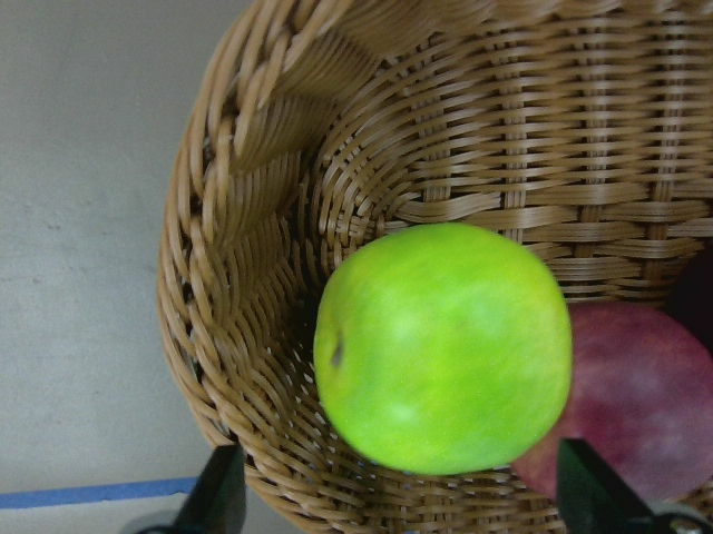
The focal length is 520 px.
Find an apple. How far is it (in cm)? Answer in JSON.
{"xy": [443, 336], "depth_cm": 14.2}
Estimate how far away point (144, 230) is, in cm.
21.0
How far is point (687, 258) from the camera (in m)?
0.230
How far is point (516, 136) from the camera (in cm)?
20.5
